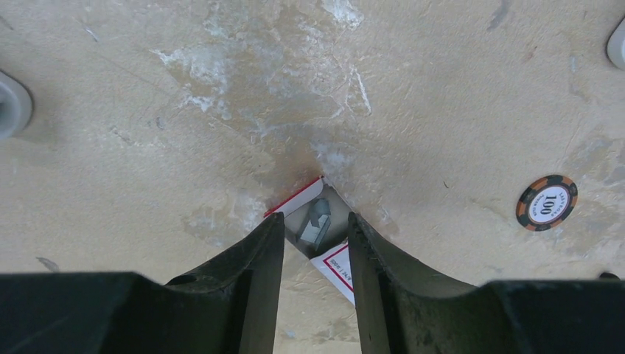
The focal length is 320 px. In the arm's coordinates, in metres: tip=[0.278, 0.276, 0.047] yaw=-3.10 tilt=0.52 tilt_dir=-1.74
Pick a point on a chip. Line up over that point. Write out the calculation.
Chip: at (547, 199)
Spot straight below the gripper: (308, 212)
Error right in the picture: about 0.153 m
Error up in the picture: about -0.002 m
Picture right, in the arm's axes = (cos(yaw), sin(yaw)) = (cos(-3.10), sin(-3.10)) = (-0.999, -0.042)
Picture up, in the arm's axes = (-sin(yaw), cos(yaw)) = (0.042, -0.999)
Move = error right * picture right + error up * picture up = 0.153 * (-0.999, -0.042) + (-0.002) * (0.042, -0.999) = (-0.153, -0.004) m
New position = tip + move = (0.278, 0.276) + (-0.153, -0.004) = (0.125, 0.272) m
Length of the move = sqrt((-0.153)^2 + (-0.004)^2) = 0.153 m
Lined up before moving (within 0.02 m)? 0.153 >= 0.02, so no
